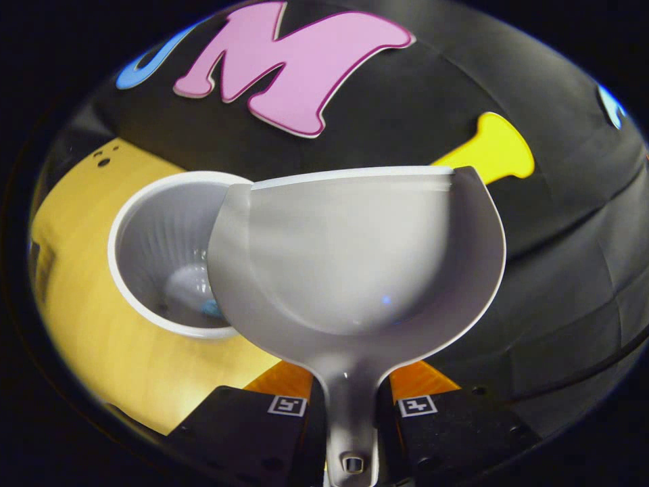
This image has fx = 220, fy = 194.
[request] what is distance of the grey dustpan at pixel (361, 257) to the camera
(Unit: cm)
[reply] 15.7cm
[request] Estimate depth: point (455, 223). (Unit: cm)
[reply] 14.5cm
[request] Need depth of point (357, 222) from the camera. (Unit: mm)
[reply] 160mm
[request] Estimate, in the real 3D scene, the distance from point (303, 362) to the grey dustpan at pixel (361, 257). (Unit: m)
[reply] 0.092m
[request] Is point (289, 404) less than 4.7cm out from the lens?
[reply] No
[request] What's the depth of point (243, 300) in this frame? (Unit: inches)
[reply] 5.6in
